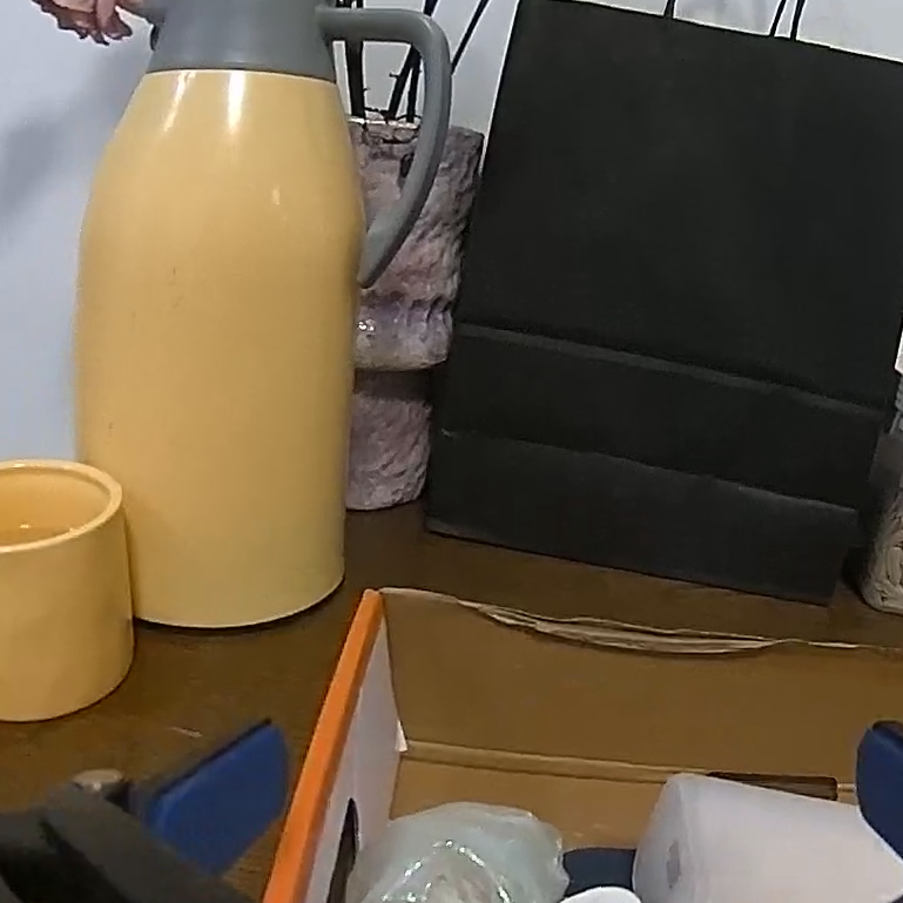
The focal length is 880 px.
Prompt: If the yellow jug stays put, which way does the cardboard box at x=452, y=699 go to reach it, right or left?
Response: Left.

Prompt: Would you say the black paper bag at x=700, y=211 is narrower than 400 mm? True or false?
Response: True.

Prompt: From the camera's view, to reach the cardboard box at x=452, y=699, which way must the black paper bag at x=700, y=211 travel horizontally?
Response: Left.

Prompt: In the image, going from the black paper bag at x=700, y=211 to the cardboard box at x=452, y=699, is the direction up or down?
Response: Down.

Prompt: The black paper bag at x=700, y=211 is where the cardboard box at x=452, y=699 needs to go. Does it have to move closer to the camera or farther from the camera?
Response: Farther.

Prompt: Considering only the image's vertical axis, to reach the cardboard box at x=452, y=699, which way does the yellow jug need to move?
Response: Down.

